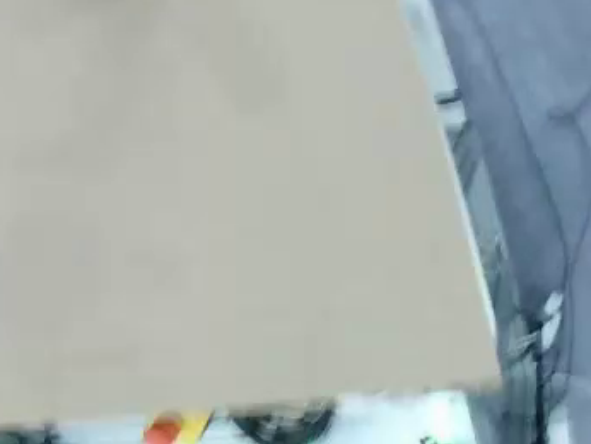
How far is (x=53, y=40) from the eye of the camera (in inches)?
19.26

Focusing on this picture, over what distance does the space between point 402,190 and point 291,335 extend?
162 mm

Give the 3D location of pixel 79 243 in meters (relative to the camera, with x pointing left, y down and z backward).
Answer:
(0.205, 0.017, -0.561)

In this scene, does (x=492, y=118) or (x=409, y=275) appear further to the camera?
(x=492, y=118)

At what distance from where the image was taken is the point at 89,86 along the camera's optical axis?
1.622ft

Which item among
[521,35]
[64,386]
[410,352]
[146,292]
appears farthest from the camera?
[521,35]

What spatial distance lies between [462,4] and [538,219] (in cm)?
47.5

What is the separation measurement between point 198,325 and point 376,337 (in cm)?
16.4

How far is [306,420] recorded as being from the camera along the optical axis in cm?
68.5

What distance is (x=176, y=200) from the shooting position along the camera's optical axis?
507 millimetres

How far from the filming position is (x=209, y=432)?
78.6 cm

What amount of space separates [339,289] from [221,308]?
4.40 inches

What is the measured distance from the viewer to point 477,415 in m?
0.638

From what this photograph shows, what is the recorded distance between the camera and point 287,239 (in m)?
0.485

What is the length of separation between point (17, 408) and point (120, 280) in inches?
11.63

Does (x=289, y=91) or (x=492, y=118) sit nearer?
(x=289, y=91)

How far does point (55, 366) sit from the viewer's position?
641 millimetres

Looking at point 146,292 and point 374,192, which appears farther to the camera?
point 146,292

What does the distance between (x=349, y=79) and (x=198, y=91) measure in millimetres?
118

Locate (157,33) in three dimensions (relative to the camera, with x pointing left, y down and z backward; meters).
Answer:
(0.104, -0.149, -0.458)

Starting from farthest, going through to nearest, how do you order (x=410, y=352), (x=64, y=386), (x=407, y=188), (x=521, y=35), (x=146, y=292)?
(x=521, y=35) > (x=64, y=386) > (x=146, y=292) > (x=410, y=352) > (x=407, y=188)

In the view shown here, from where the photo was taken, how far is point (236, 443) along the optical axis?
0.775 m

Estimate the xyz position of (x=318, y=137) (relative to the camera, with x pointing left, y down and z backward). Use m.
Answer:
(-0.017, -0.062, -0.447)
